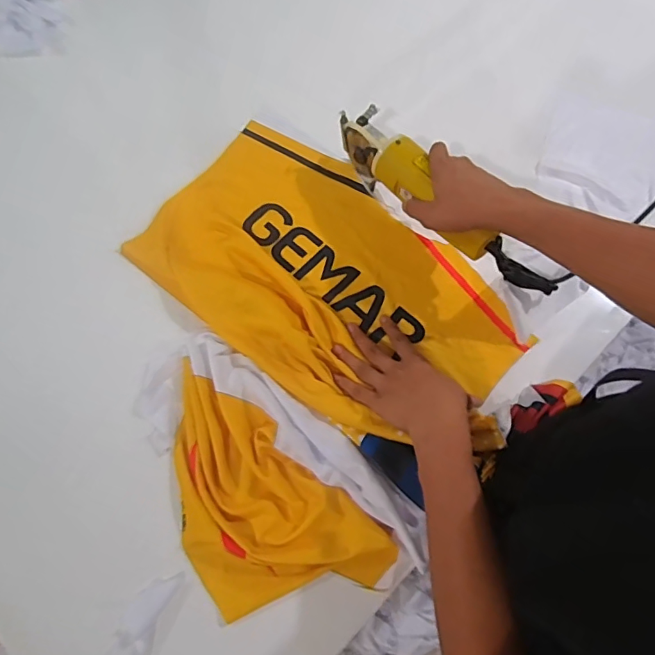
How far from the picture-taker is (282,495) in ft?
1.674

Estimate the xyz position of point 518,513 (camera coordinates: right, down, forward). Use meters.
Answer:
(0.160, 0.156, 0.410)

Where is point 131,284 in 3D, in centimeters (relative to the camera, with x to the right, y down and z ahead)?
(-29.3, -6.4, 72.7)

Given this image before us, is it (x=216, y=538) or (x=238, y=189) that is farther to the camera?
(x=238, y=189)

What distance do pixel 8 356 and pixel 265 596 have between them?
445mm

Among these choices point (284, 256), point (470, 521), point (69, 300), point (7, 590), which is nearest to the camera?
point (470, 521)

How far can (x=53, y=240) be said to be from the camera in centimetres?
69.5

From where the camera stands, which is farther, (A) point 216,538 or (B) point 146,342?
(B) point 146,342

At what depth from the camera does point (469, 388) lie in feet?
1.862

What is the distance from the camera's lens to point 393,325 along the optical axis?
576mm

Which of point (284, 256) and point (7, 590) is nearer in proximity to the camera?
point (7, 590)

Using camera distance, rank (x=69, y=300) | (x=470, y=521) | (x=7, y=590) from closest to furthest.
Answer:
(x=470, y=521) < (x=7, y=590) < (x=69, y=300)

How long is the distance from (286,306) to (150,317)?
10.70 inches

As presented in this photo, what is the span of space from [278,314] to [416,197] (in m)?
0.208

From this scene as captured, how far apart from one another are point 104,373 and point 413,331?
42.6 centimetres

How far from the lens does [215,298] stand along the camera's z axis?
56.4cm

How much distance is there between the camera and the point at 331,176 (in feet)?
2.200

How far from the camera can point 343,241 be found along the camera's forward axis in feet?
2.068

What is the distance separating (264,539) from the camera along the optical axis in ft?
1.641

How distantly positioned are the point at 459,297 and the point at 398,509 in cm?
26.6

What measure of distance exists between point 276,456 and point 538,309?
0.364 meters

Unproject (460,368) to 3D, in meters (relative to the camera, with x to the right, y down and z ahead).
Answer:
(0.157, 0.048, 0.576)

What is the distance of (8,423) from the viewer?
1.935ft
